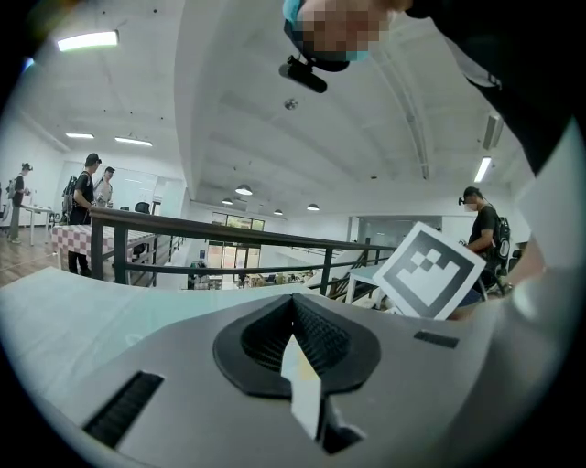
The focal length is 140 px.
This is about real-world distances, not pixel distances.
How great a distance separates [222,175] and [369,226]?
21.065 feet

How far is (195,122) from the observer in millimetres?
1298

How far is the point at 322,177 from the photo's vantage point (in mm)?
4980

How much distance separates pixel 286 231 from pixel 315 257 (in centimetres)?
200.7

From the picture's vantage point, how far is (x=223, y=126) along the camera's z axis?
265.6 cm

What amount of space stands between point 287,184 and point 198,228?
5.462 metres

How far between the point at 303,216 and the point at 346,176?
2692 millimetres

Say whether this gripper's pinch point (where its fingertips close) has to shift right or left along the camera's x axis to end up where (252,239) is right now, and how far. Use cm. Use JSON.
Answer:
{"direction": "left", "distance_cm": 23.4}

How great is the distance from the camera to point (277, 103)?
2139 millimetres

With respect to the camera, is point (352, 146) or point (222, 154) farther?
point (222, 154)

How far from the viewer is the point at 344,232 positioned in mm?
5553

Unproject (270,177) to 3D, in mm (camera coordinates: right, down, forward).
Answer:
(-851, -2105, 5296)

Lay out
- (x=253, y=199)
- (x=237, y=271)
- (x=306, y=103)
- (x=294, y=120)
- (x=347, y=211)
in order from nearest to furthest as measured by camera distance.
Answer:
(x=237, y=271) → (x=306, y=103) → (x=294, y=120) → (x=347, y=211) → (x=253, y=199)

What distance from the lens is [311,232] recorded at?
20.623ft

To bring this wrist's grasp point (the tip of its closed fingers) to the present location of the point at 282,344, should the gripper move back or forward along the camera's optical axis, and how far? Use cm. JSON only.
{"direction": "back", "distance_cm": 2.3}

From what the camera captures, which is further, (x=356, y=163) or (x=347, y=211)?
(x=347, y=211)

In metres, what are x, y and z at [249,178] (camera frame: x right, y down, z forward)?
(-1.744, -2.120, 5.345)

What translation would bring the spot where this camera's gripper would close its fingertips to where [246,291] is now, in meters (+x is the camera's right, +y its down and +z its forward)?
(-0.202, 0.213, 0.437)

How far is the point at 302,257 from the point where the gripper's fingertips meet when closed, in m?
5.913

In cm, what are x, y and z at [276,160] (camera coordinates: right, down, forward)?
(-50.2, -223.7, 411.5)

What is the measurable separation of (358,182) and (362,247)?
4.367 meters

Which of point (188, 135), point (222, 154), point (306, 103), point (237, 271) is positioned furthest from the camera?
point (222, 154)

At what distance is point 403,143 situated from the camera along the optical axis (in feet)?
8.365

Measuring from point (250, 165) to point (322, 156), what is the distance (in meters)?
2.459

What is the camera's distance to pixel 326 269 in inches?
46.43

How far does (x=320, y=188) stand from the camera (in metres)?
5.913

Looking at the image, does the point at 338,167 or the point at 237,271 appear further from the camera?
the point at 338,167
